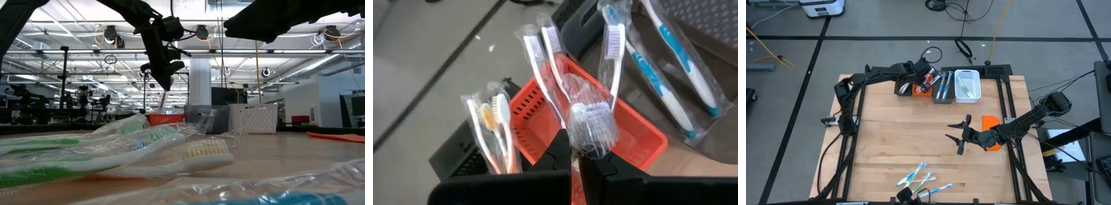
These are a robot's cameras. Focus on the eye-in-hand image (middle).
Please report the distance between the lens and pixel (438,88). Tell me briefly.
139.4 centimetres from the camera.
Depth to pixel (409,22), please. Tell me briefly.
Approximately 164.1 centimetres.
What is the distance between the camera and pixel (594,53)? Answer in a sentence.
The depth is 25.6 centimetres.
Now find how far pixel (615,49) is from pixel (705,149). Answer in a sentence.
The distance is about 15.5 centimetres.
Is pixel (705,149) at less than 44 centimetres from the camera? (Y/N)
Y
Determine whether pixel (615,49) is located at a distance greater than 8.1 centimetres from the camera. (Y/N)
Y
